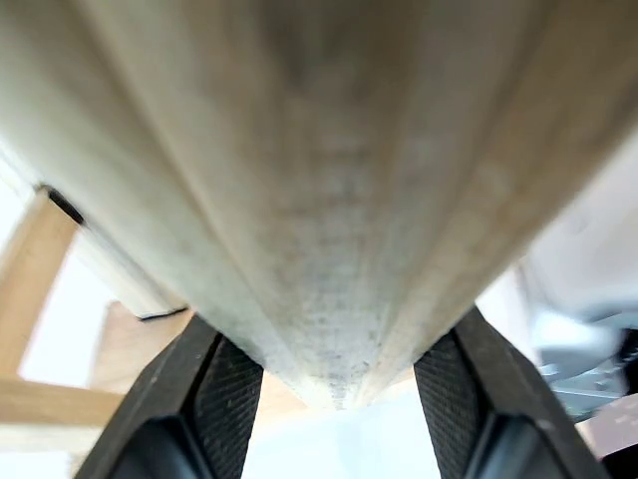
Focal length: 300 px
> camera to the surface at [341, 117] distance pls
3 centimeters
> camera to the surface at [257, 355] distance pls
7 centimeters
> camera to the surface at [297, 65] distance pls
3 centimeters
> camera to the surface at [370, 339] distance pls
7 centimeters
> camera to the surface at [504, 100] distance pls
3 centimeters
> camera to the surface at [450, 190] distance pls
4 centimeters
